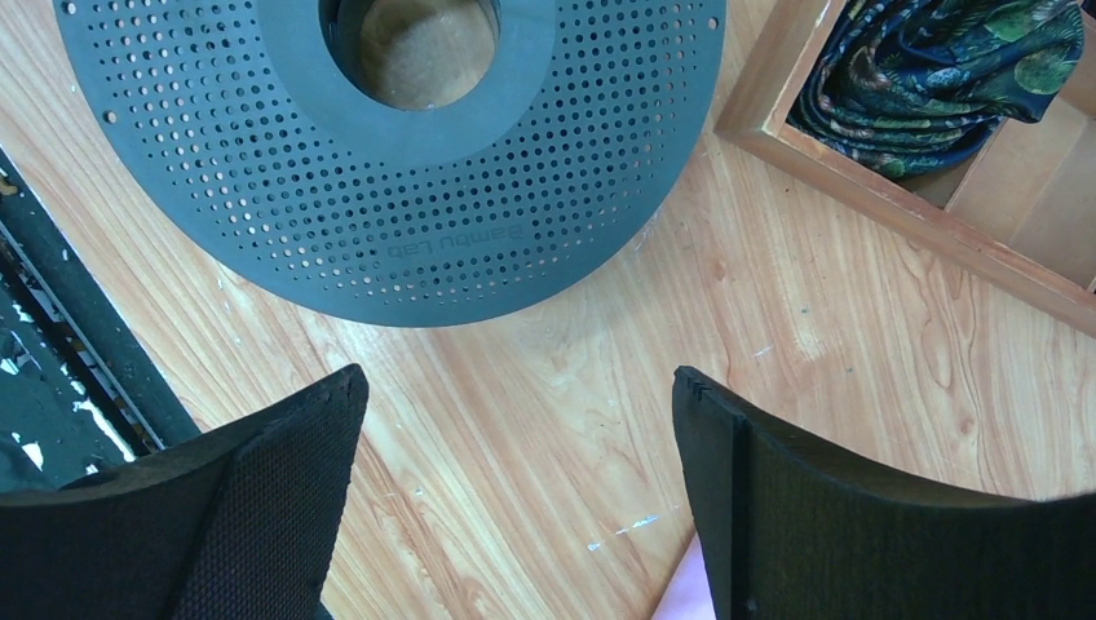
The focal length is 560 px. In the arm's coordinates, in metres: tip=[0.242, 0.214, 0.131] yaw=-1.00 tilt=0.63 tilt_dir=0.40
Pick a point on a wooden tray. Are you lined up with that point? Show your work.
Wooden tray: at (1002, 212)
Going straight down, the gripper lands at: (499, 287)
Gap right in the image ~ 0.253 m
Gap up in the image ~ 0.035 m
Image right, in the arm's axes = (cos(yaw), sin(yaw)) = (cos(-1.00), sin(-1.00)) = (0.540, -0.841)
Image up, in the arm's axes = (-sin(yaw), cos(yaw)) = (0.841, 0.540)
Move = gap right * image right + gap up * image up = 0.253 * (0.540, -0.841) + 0.035 * (0.841, 0.540) = (0.166, -0.194) m
New position = tip + move = (0.242, 0.214) + (0.166, -0.194) = (0.408, 0.020) m
Length of the move = sqrt(0.166**2 + (-0.194)**2) = 0.255 m
Lined up (within 0.02 m)? 0.255 >= 0.02, so no
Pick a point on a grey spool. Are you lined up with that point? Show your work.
Grey spool: at (416, 218)
Going straight down, the gripper lands at: (499, 287)
Gap right in the image ~ -0.030 m
Gap up in the image ~ 0.038 m
Image right, in the arm's axes = (cos(yaw), sin(yaw)) = (cos(-1.00), sin(-1.00)) = (0.540, -0.841)
Image up, in the arm's axes = (-sin(yaw), cos(yaw)) = (0.841, 0.540)
Move = gap right * image right + gap up * image up = -0.030 * (0.540, -0.841) + 0.038 * (0.841, 0.540) = (0.016, 0.046) m
New position = tip + move = (0.242, 0.214) + (0.016, 0.046) = (0.258, 0.260) m
Length of the move = sqrt(0.016**2 + 0.046**2) = 0.049 m
Lined up (within 0.02 m)? 0.049 >= 0.02, so no
